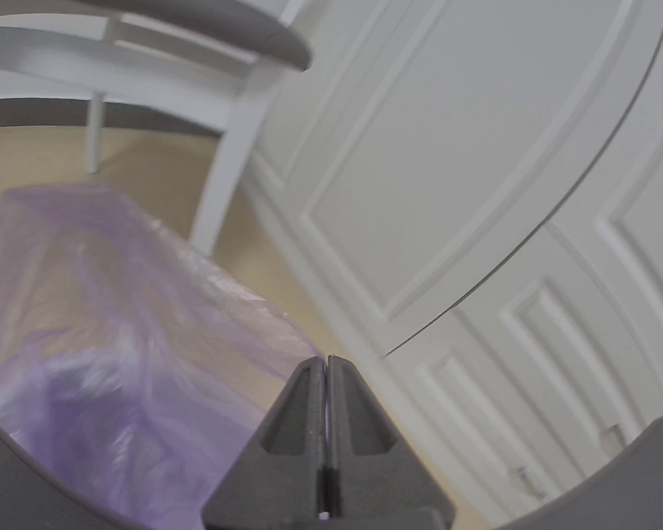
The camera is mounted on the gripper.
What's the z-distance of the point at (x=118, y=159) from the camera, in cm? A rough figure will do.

51 cm

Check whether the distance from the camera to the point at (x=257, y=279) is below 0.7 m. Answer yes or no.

yes

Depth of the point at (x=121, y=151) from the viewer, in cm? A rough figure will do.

53 cm

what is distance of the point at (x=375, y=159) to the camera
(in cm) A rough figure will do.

42 cm

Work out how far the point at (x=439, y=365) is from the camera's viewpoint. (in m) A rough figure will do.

0.41 m

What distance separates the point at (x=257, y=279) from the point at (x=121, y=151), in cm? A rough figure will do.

59 cm

